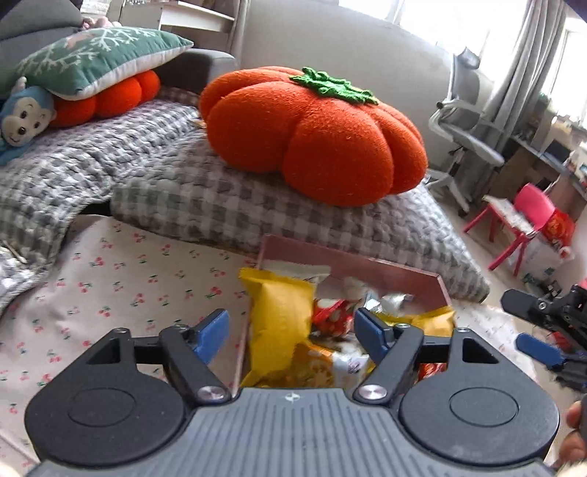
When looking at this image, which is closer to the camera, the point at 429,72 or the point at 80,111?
the point at 80,111

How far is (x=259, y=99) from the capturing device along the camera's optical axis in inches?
10.95

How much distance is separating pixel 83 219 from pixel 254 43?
179.9cm

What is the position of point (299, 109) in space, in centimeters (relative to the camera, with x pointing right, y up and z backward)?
(1.1, 15.9, -28.2)

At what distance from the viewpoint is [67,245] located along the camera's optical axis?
9.64 inches

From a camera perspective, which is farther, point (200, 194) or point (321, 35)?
point (321, 35)

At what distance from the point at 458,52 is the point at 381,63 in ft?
1.869

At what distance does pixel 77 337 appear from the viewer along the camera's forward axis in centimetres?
19.0

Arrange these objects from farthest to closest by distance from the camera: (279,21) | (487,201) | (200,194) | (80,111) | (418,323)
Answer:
(279,21) → (487,201) → (80,111) → (200,194) → (418,323)

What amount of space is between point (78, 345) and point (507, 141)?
7.695 ft

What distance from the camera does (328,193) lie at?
0.302m

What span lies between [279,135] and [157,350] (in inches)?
9.93

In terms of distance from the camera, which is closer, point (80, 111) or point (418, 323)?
point (418, 323)

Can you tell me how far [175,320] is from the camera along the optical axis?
0.242 m

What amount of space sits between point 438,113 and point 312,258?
155.7cm

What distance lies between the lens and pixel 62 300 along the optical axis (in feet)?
0.666

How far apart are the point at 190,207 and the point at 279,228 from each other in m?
0.109

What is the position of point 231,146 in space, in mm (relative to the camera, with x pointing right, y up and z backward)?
(-68, 119, -295)

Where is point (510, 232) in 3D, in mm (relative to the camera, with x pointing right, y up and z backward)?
(1449, 112, -1368)

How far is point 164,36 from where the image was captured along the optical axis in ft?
1.358

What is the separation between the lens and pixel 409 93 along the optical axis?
1617 mm

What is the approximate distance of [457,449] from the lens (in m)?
0.036

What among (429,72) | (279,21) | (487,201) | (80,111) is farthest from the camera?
(429,72)
